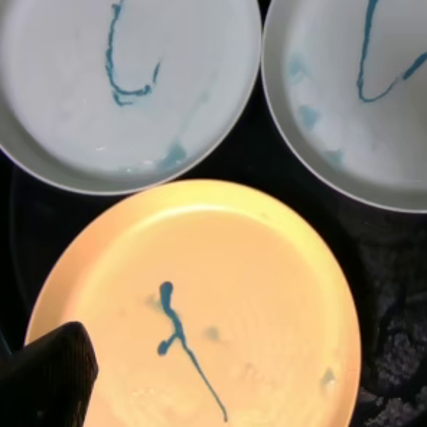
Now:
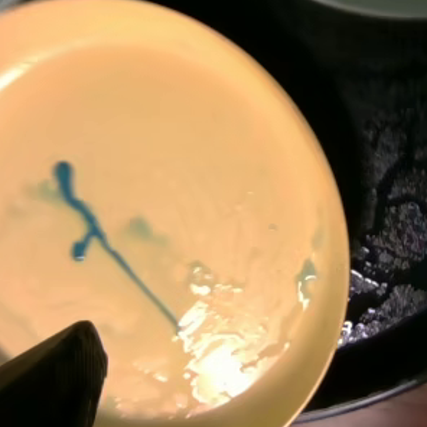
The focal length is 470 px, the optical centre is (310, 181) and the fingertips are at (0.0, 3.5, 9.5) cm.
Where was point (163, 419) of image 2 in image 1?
out of view
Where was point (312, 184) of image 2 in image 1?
[338, 311]
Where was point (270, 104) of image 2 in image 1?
[316, 256]
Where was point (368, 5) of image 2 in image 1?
[380, 202]
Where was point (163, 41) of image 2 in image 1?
[254, 211]
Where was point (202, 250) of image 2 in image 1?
[255, 355]
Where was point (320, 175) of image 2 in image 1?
[345, 303]
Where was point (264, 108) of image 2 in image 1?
[311, 259]
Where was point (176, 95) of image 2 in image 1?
[255, 246]
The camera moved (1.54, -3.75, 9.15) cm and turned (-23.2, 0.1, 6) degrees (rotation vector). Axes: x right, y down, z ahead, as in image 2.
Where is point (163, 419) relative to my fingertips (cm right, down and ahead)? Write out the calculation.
Match in image 1: out of view, so can't triangulate
Depth ≈ 19.7 cm
Right of the camera = (x - centre x) × depth / focal length = (163 - 310) × 19.7 / 470 = -6.2 cm
Down from the camera = (y - centre y) × depth / focal length = (419 - 181) × 19.7 / 470 = 10.0 cm
From the fingertips = (right, down, depth) - fingertips = (-6.2, 10.0, 19.7) - (0.0, 3.5, 9.5) = (-6.2, 6.5, 10.2) cm
If I closed now, would that point be between the fingertips? no
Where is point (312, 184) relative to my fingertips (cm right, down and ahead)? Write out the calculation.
Match in image 1: (338, 311)
Lens distortion: small
With the camera's turn undone = (338, 311) rotated by (23.2, -0.1, -6) degrees = (340, 114)
Parallax in y = 114 - 184 = -70 px
Pixels from centre = 114 - 181 = -67 px
Depth = (focal length × move down - pixels from centre × move ahead) / parallax = (470 × (-3.75) - (-67) × 9.15) / (-70) = (-1762.5 - (-613.05)) / (-70) = -1149.45 / (-70) = 16.4 cm
Right of the camera = (x - centre x) × depth / focal length = (312 - 310) × 16.4 / 470 = 0.1 cm
Down from the camera = (y - centre y) × depth / focal length = (184 - 181) × 16.4 / 470 = 0.1 cm
From the fingertips = (right, down, depth) - fingertips = (0.1, 0.1, 16.4) - (0.0, 3.5, 9.5) = (0.1, -3.4, 6.9) cm
If I closed now, would that point be between the fingertips? no
